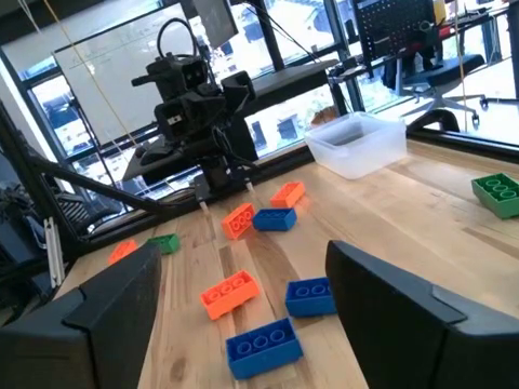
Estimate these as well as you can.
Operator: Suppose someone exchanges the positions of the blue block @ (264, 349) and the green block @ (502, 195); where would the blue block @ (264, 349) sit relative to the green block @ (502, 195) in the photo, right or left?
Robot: Right
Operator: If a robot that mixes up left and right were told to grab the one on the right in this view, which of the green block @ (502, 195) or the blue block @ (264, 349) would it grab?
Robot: The blue block
